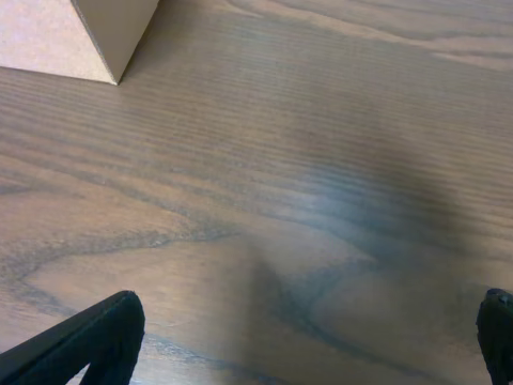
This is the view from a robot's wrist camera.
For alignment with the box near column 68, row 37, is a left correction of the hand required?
yes
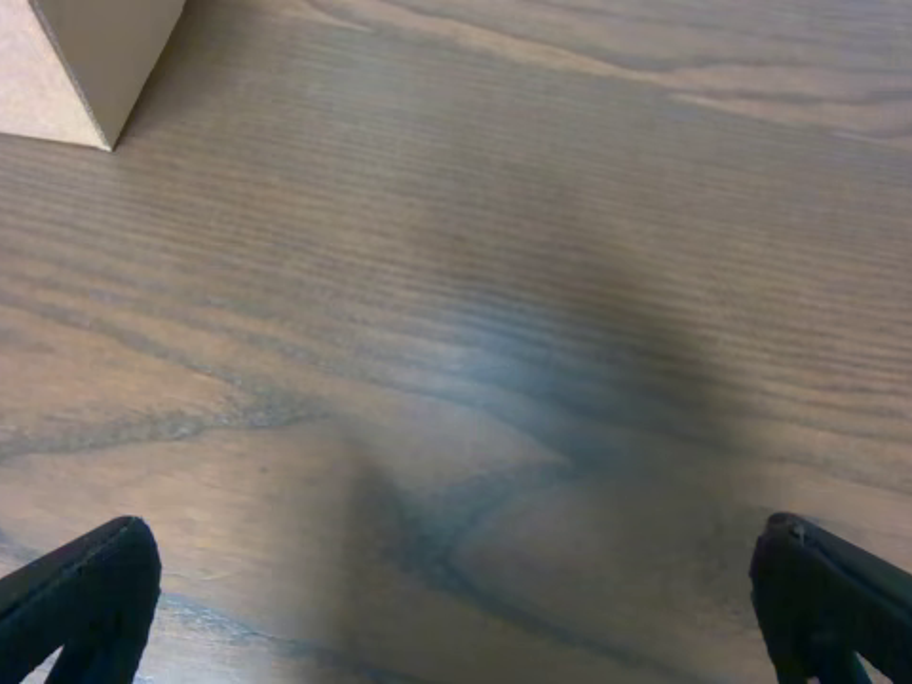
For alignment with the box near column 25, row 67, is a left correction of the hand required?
yes
